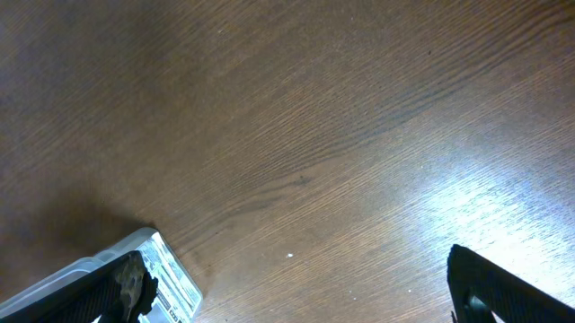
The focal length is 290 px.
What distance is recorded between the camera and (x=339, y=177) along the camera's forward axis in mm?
295

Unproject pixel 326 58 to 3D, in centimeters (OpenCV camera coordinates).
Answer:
(3.9, -9.6, 27.4)

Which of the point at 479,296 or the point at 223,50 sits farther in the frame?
the point at 223,50

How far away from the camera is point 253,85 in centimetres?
28.5

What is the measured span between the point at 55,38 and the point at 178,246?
25.1 centimetres

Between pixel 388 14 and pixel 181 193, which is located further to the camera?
pixel 181 193

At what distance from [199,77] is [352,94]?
0.496 feet

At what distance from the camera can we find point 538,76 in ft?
0.855

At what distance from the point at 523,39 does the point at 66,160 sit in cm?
46.9

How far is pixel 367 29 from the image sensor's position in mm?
266

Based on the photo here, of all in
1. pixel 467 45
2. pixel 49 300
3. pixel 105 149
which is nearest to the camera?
pixel 49 300

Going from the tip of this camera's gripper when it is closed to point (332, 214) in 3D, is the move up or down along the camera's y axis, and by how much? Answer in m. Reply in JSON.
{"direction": "down", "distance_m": 0.022}

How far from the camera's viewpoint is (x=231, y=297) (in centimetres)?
33.2

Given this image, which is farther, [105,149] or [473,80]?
[105,149]

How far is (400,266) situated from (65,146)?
15.10 inches

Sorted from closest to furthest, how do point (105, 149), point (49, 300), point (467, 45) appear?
1. point (49, 300)
2. point (467, 45)
3. point (105, 149)

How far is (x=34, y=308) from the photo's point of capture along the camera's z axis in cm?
6.0

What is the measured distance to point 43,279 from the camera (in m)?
0.350

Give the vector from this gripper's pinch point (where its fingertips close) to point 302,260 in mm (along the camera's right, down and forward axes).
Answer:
(19, 74, 221)

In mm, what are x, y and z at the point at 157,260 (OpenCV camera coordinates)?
(-129, 102, 295)

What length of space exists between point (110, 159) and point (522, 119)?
414 mm

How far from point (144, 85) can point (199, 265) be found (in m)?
0.203

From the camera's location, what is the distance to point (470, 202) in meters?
0.288

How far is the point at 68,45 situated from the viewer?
29.4 cm

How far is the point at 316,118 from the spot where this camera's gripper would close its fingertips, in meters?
0.208

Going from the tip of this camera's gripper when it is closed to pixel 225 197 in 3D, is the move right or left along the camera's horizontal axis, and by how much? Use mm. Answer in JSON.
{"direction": "left", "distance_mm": 63}

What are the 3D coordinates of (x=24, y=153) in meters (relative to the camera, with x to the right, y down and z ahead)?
(-0.290, -0.007, 0.321)
